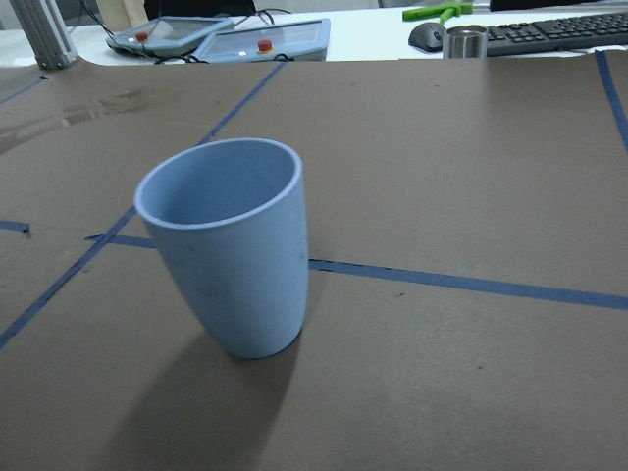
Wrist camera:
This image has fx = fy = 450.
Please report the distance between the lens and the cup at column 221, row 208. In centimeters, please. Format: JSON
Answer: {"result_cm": 26.0}
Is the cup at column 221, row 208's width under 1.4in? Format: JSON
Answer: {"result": false}
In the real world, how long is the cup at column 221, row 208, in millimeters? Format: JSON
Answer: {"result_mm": 118}
